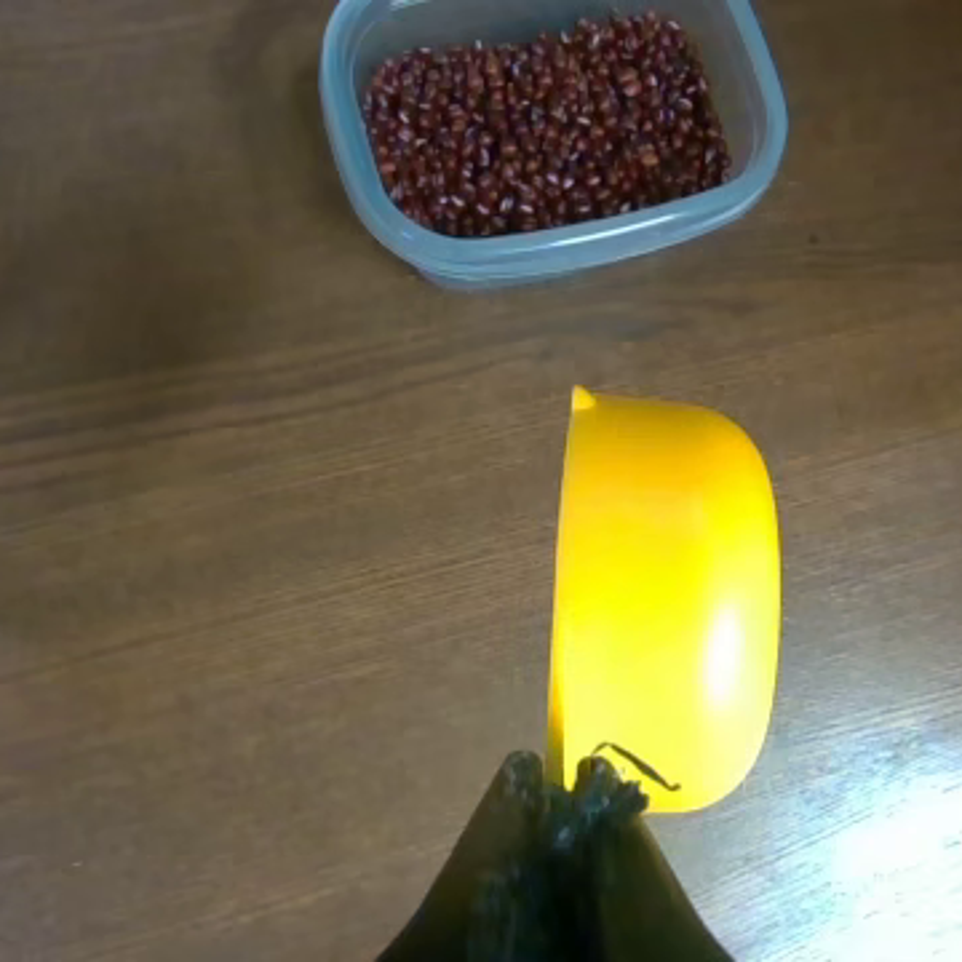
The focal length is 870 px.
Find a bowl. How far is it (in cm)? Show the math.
Position in the image: (476, 265)
Edge pixels: (332, 144), (784, 144)
Apparent size = 784 − 332 = 452 px
Physical size ≈ 16.0 cm
Distance from the camera = focal length × physical size ÷ apparent size = 870 × 16.0 ÷ 452 = 30.8 cm
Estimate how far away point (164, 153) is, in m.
0.355
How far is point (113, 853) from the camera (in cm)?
30.8
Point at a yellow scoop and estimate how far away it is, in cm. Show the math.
Position in the image: (666, 623)
Edge pixels: (557, 596), (779, 607)
Apparent size = √((779 − 557)² + (607 − 596)²) = 222 px
Physical size ≈ 2.6 cm
Distance from the camera = focal length × physical size ÷ apparent size = 870 × 2.6 ÷ 222 = 10.2 cm
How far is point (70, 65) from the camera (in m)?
0.355
